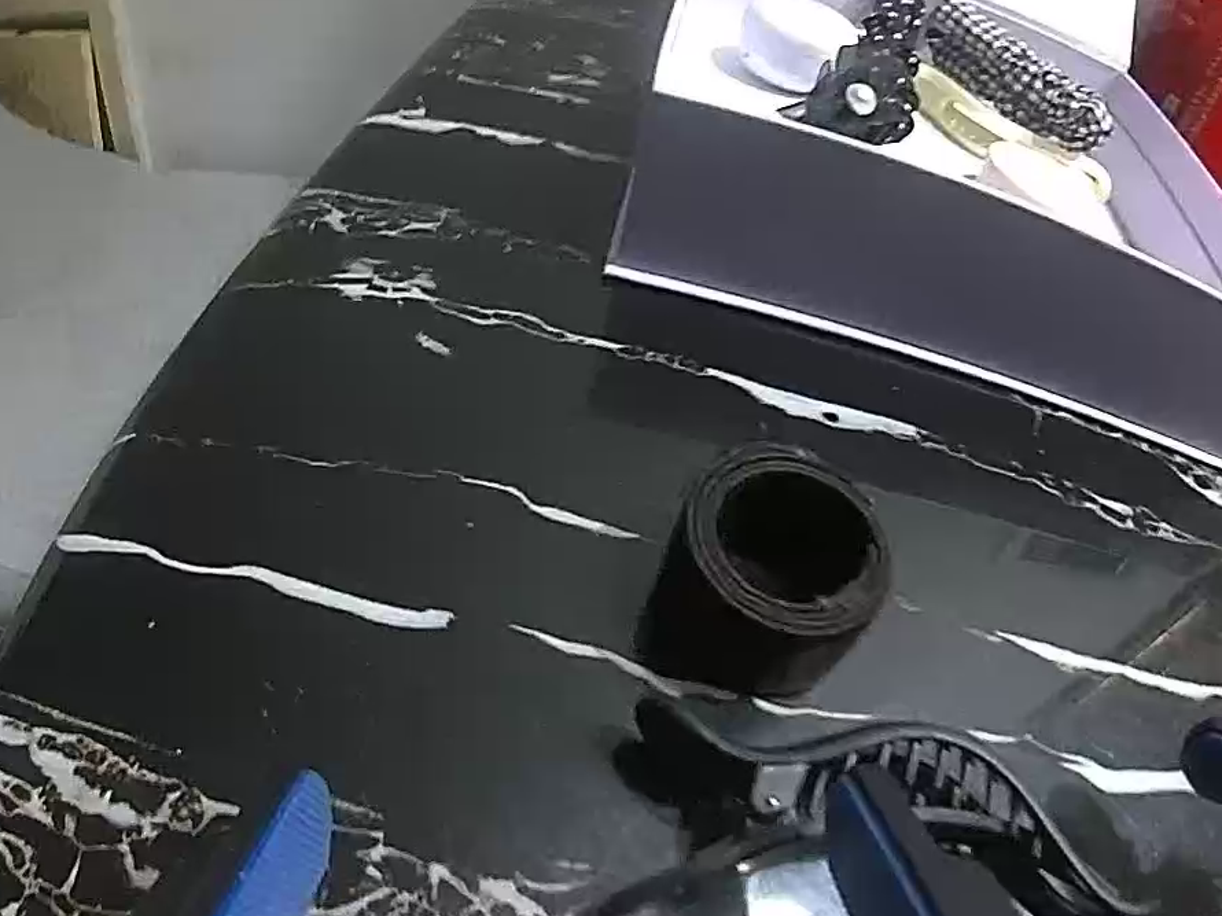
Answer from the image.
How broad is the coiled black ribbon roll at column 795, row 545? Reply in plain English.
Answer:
Edge to edge, the coiled black ribbon roll at column 795, row 545 spans 3.9 cm.
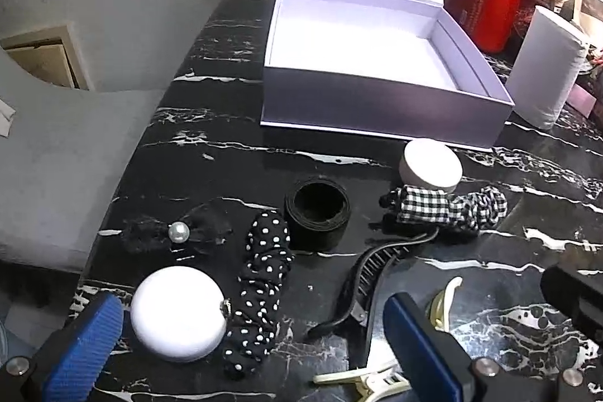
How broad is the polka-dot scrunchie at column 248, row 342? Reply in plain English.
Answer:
Edge to edge, the polka-dot scrunchie at column 248, row 342 spans 2.2 cm.
